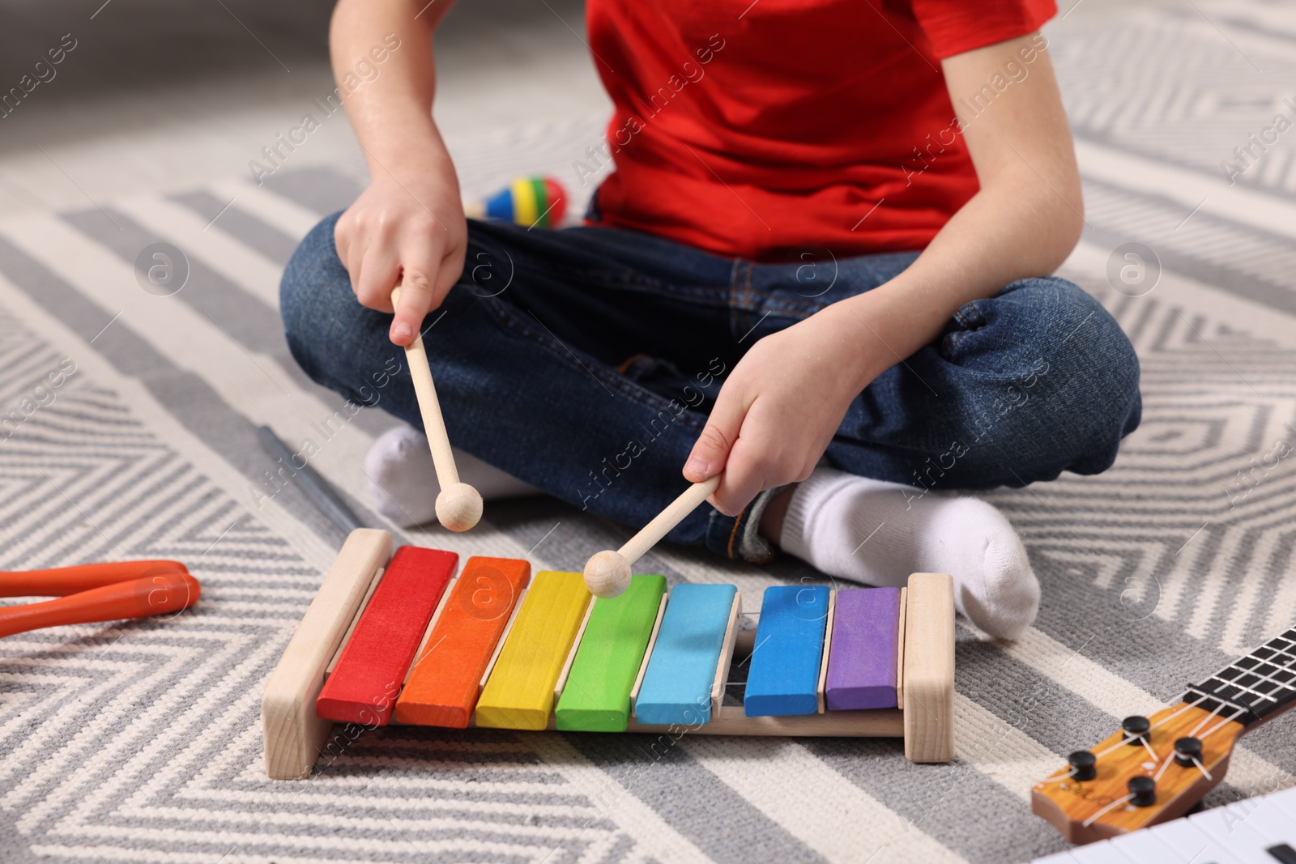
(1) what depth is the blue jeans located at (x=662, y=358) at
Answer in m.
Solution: About 0.980 meters.
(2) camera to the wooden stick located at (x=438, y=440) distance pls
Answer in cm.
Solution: It's about 81.3 centimeters away.
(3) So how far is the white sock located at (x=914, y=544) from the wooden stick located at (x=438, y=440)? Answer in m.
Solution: Around 0.222 meters, point to point.
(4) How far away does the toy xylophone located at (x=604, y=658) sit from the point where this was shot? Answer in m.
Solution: I'd say 0.774 meters.
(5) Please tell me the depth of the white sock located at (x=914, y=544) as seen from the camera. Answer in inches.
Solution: Close to 33.4 inches.
